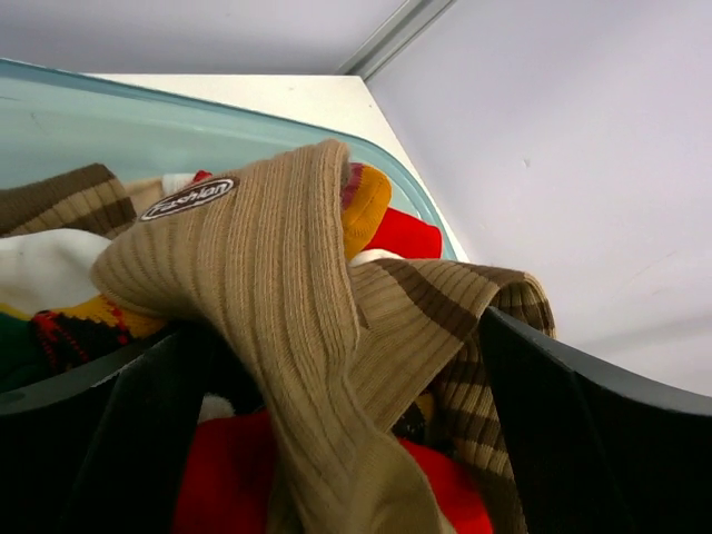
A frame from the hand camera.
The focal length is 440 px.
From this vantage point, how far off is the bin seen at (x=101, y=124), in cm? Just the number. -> 17.0
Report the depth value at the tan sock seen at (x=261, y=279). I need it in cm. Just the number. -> 9.3
